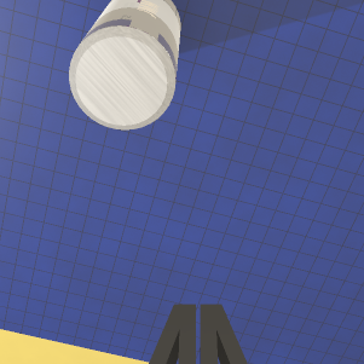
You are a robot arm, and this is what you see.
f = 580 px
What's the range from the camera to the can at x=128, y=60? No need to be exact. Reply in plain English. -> Depth: 28 centimeters.
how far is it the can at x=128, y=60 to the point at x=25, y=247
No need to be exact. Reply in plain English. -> My estimate is 26 centimeters.
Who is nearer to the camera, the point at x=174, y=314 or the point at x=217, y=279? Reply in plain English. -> Closer: the point at x=174, y=314
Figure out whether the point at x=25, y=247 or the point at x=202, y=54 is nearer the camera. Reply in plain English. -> The point at x=202, y=54 is closer to the camera.
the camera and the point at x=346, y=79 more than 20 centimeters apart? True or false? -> True
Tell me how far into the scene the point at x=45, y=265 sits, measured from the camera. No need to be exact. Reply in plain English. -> That's 50 centimeters.
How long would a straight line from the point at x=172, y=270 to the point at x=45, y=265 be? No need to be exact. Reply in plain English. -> About 11 centimeters apart.
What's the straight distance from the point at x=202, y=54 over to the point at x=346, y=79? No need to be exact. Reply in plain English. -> 11 centimeters
